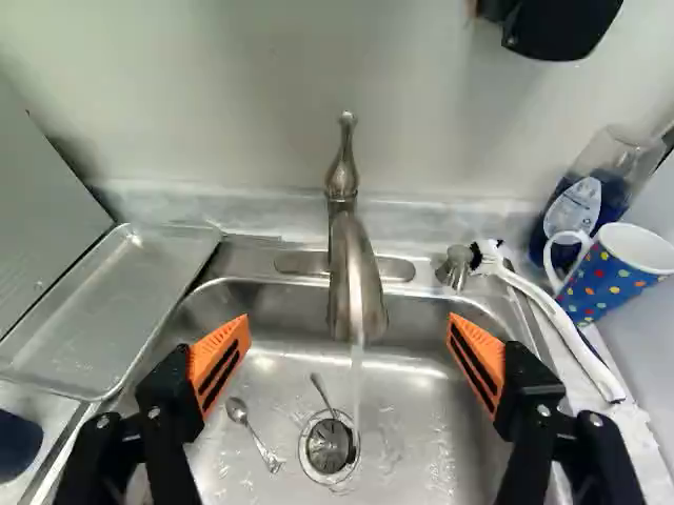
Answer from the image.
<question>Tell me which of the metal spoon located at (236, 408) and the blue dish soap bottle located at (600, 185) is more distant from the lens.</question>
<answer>the metal spoon</answer>
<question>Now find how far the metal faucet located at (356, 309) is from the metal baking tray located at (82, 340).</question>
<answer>around 17.7 inches</answer>
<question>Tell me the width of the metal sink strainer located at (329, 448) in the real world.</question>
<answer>around 4.5 inches</answer>
